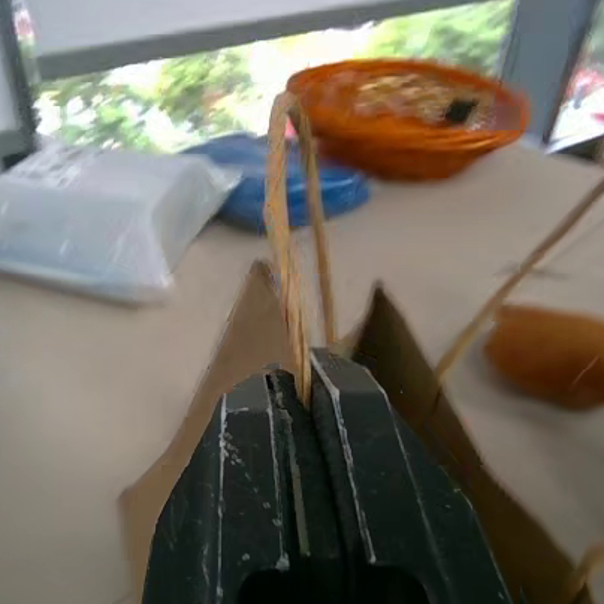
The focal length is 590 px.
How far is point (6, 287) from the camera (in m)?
0.497
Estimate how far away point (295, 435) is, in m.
0.074
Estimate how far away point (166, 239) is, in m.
0.480
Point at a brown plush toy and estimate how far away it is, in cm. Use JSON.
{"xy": [573, 361], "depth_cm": 34.7}
